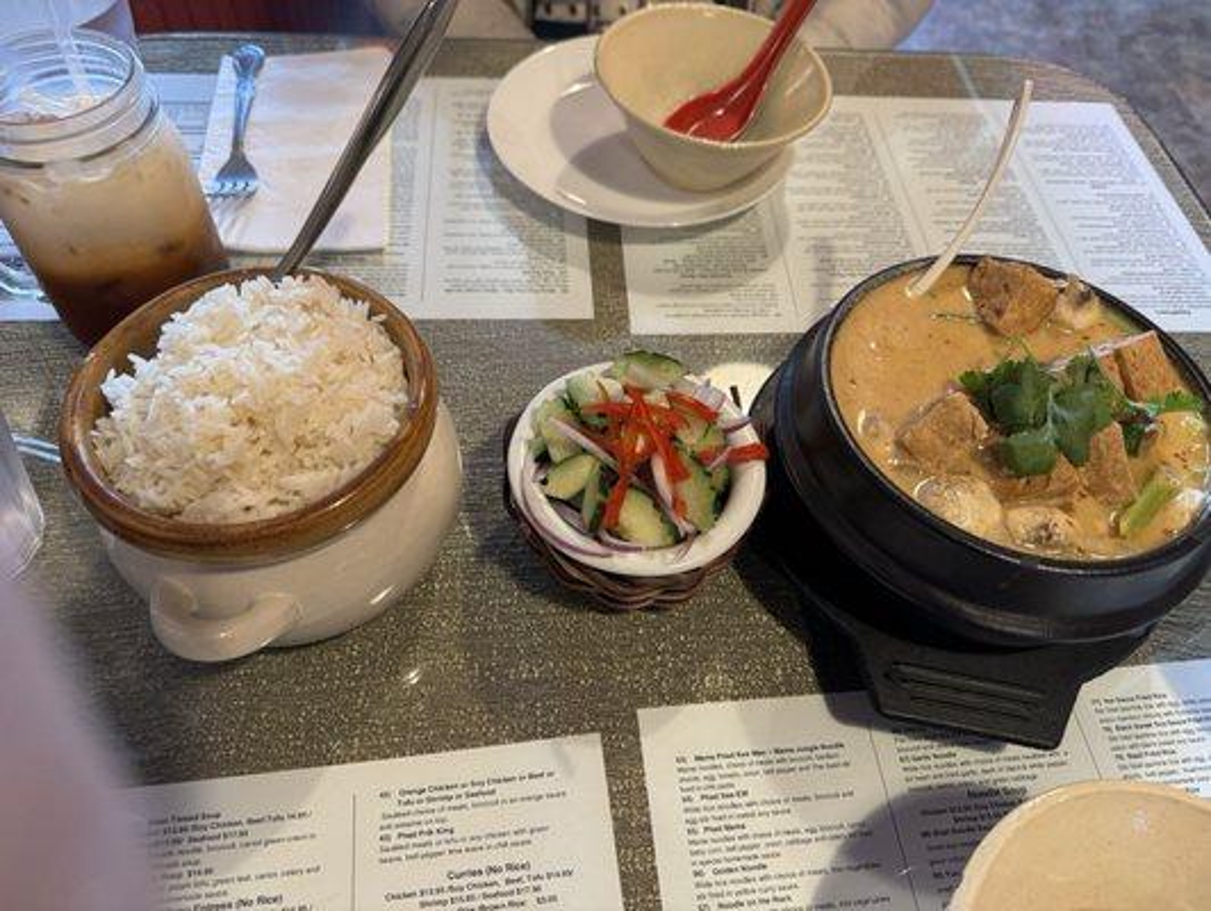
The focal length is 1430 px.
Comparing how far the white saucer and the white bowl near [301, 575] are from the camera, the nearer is the white bowl.
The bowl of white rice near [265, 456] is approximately 14 centimeters in width.
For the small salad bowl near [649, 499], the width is 9 centimeters.
